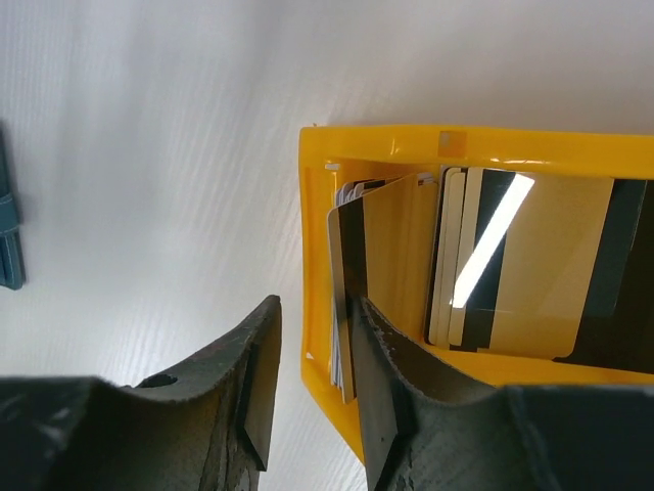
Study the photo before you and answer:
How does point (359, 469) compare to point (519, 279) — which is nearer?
point (519, 279)

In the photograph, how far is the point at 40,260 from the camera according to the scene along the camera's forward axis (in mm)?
247

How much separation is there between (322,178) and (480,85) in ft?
0.276

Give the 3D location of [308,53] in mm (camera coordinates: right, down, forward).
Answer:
(-8, -87, 178)

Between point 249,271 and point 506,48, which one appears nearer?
point 506,48

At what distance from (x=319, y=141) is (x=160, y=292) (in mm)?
154

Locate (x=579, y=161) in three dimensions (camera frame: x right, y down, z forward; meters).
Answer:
(0.060, -0.021, 0.094)

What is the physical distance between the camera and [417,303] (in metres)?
0.169

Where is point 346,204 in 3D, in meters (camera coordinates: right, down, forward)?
(0.006, -0.013, 0.120)

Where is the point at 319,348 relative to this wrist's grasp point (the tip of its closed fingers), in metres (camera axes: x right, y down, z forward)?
(0.001, 0.022, 0.020)

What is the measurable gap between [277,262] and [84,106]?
0.131m

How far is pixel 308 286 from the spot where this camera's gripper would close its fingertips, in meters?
0.015

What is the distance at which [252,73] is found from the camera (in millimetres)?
185

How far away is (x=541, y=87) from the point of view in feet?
0.533

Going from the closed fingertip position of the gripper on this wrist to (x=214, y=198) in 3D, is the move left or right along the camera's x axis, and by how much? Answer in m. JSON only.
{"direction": "left", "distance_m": 0.055}

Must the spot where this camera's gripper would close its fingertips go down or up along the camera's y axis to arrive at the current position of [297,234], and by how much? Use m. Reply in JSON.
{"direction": "up", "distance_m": 0.027}

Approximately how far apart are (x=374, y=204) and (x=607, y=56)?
115 millimetres

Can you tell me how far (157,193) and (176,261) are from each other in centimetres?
3.9

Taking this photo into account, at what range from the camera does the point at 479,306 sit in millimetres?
169

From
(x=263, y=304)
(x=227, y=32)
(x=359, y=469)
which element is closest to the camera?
(x=263, y=304)

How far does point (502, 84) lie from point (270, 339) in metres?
0.140

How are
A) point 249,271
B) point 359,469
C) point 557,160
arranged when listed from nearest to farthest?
point 557,160 < point 249,271 < point 359,469

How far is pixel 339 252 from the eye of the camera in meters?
0.123

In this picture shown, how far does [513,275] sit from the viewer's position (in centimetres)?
16.3

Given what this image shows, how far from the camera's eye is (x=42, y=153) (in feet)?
0.732

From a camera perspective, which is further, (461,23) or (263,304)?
(461,23)

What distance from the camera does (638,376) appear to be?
164mm
